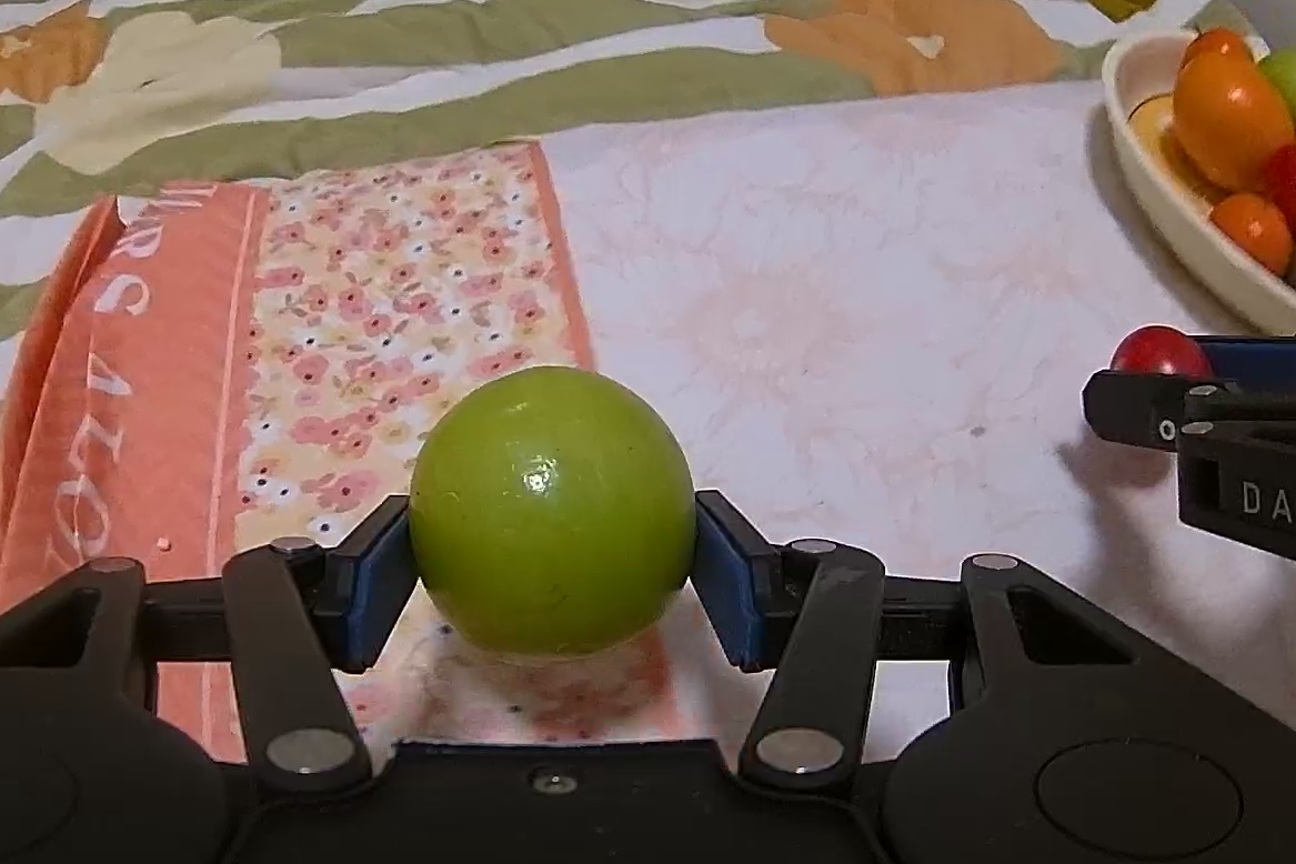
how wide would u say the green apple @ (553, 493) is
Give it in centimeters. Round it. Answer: 5 centimeters
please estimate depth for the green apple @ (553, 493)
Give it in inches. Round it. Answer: 5 inches
